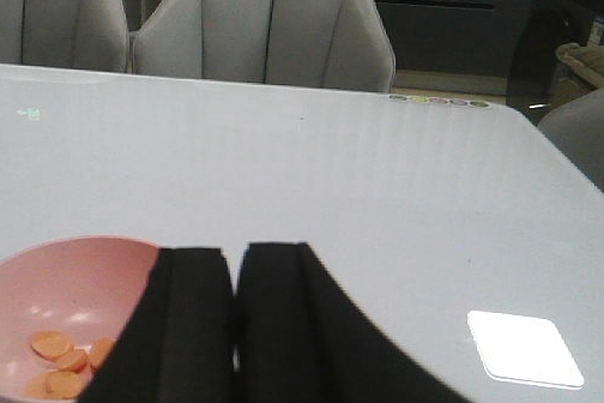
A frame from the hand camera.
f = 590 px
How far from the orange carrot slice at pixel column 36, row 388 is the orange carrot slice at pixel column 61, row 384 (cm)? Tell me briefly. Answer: I get 1.6 cm.
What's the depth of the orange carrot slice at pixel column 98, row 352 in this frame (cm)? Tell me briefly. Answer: Close to 35.6 cm.
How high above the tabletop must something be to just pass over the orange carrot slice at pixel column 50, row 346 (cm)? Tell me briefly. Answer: It reaches 1.6 cm.
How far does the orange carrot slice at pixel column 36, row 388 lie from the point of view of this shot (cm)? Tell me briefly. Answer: Close to 32.6 cm.
